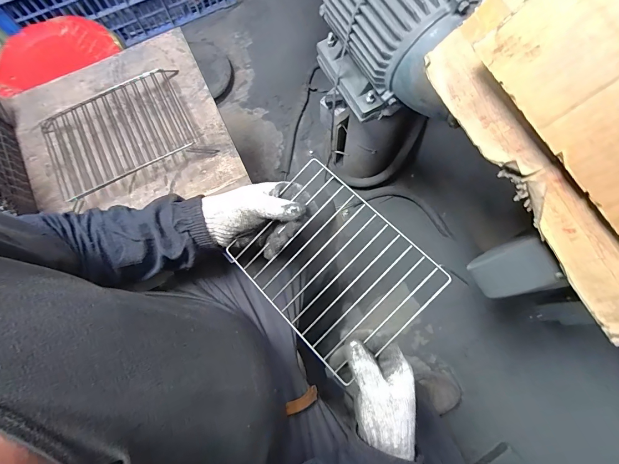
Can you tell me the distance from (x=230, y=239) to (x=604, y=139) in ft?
1.384

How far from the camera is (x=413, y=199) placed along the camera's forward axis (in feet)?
3.607

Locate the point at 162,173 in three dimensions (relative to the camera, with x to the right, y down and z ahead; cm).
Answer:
(-27.6, -11.0, 61.4)

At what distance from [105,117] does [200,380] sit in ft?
1.886

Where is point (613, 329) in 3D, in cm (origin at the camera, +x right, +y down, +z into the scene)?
(29.1, 9.2, 31.2)

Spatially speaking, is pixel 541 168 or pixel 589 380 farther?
pixel 589 380

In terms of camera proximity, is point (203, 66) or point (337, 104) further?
point (203, 66)

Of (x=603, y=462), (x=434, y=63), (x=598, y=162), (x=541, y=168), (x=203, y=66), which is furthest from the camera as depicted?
(x=203, y=66)

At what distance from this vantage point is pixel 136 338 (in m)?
0.292

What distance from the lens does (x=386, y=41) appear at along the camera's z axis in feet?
1.626

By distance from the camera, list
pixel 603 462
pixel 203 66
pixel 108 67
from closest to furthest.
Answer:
pixel 108 67, pixel 603 462, pixel 203 66

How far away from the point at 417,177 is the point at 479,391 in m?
0.678

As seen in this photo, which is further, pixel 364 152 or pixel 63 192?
pixel 364 152

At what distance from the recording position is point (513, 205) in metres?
0.945

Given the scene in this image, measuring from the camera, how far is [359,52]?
1.861ft

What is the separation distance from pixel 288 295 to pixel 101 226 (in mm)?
366

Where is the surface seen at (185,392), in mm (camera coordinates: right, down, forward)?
(-114, 147, 304)

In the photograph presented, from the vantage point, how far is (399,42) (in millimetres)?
485

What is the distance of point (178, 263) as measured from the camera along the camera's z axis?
490 millimetres

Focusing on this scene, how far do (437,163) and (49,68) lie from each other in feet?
3.767

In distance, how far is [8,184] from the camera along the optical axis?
56.6 centimetres

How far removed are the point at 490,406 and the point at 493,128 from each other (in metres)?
0.909

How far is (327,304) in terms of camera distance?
2.177 ft
